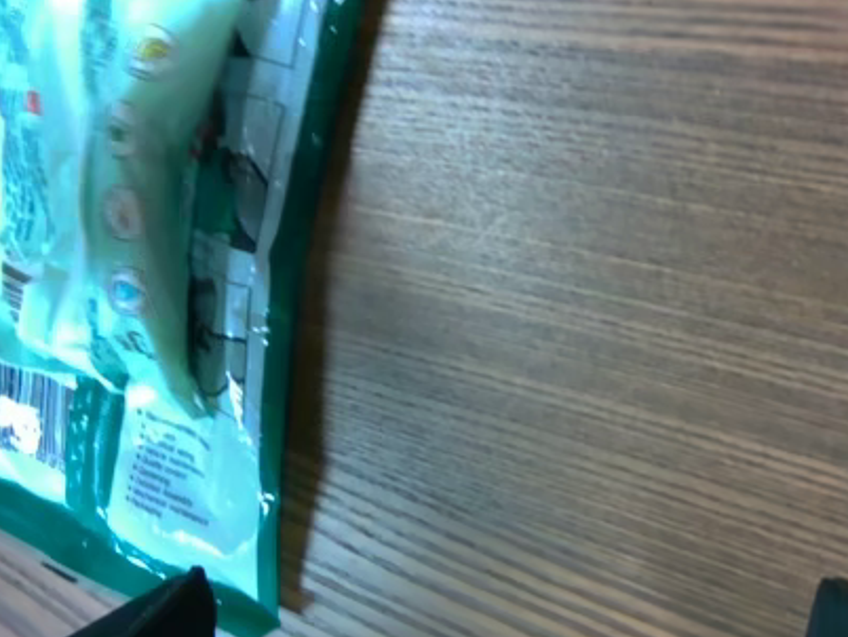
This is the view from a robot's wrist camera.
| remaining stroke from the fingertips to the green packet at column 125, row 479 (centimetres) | 11 |
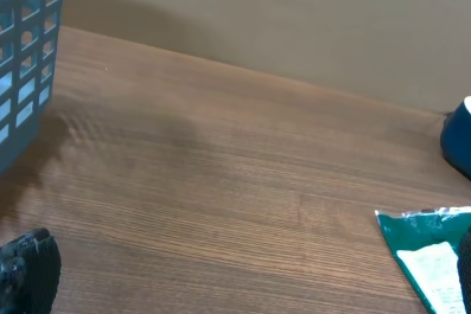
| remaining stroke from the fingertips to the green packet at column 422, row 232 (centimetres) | 21 |
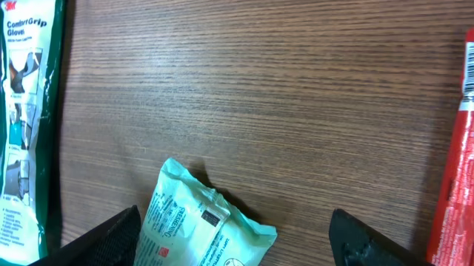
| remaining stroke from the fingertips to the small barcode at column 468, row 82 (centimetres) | 4 |
